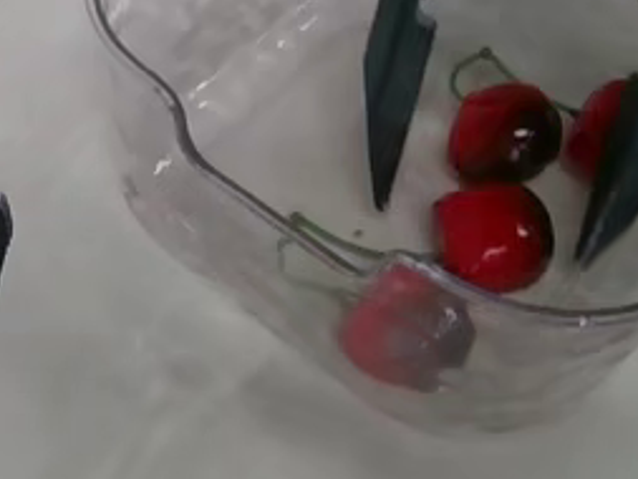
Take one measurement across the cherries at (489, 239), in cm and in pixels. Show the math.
Real size ~ 2.7 cm
Endpoints: (440, 248), (549, 229)
Size in the image = sqrt((549 - 440)**2 + (248 - 229)**2) = 111 px
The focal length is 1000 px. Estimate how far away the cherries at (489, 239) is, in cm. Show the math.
Depth = focal length * real size / size in the image = 1000 * 2.7 / 111 = 24.3 cm
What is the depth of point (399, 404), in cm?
24.2
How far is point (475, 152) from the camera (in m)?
0.273
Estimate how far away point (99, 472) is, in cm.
22.6
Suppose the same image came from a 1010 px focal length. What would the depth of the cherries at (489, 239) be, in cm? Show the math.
Depth = focal length * real size / size in the image = 1010 * 2.7 / 111 = 24.6 cm
